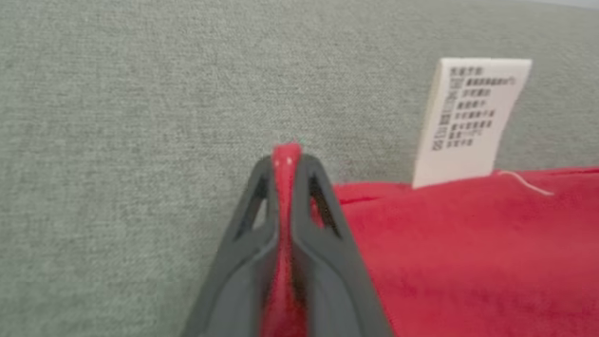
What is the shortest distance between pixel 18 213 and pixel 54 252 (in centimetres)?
1.4

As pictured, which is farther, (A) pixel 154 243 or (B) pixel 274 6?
(B) pixel 274 6

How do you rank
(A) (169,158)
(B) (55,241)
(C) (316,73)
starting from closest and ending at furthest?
(B) (55,241) < (A) (169,158) < (C) (316,73)

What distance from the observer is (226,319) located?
65 mm

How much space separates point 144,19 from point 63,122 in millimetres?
63

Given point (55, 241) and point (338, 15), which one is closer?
point (55, 241)

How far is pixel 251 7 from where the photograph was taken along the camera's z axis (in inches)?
7.69

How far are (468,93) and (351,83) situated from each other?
0.061 meters

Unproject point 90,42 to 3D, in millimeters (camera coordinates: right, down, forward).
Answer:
(-69, -41, 145)

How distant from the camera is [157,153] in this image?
0.391 ft

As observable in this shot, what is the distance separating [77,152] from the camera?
11.3 centimetres

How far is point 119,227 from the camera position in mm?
103

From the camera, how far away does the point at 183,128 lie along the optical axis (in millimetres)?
128

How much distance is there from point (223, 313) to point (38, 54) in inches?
4.40

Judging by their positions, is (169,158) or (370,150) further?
(370,150)

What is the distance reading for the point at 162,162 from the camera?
0.387 feet

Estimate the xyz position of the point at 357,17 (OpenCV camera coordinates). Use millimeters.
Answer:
(26, -71, 213)

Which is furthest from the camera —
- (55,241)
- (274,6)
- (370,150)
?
(274,6)

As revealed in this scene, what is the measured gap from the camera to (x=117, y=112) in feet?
0.412

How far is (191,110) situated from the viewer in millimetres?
134

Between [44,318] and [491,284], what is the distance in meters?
0.095

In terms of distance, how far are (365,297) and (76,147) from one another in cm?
8.2

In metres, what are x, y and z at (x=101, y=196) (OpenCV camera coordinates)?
(-0.047, 0.007, 0.106)
